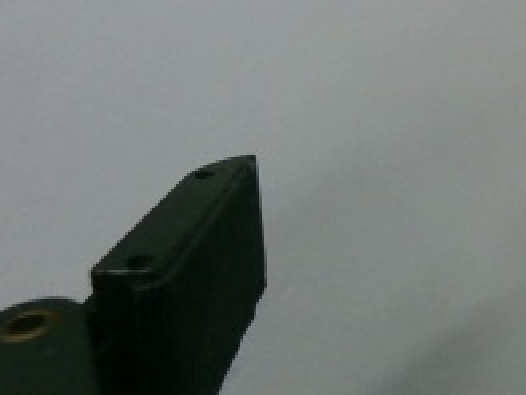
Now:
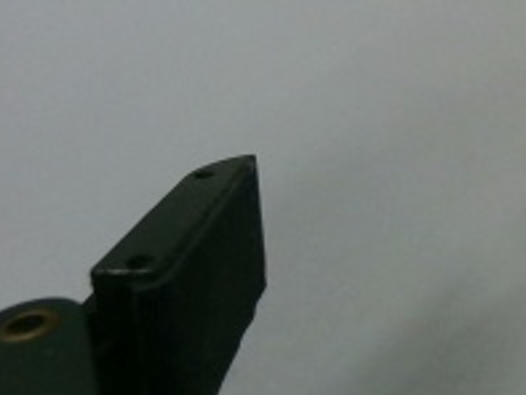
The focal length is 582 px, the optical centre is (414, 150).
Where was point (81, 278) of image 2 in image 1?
hidden
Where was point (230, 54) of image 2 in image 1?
[266, 73]
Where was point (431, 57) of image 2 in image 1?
[458, 78]
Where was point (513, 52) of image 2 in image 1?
out of view
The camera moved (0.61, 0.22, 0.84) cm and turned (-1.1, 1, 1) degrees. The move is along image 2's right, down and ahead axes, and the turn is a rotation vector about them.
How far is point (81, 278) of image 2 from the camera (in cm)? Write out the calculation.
Same point in image 1: hidden, so can't triangulate
Depth by eye ~ 15.8 cm
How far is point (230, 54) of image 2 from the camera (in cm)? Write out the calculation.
Same point in image 1: (266, 73)
Lens distortion: small
Without the rotation = (266, 73) rotated by (1.1, -1, -1) degrees = (253, 64)
Parallax in x = 253 - 230 = 23 px
Pixels from centre = 253 - 414 = -161 px
Depth = (focal length * move right - pixels from centre * move ahead) / parallax = (582 * 0.61 - (-161) * 0.84) / 23 = (355.02 - (-135.24)) / 23 = 490.26 / 23 = 21.3 cm
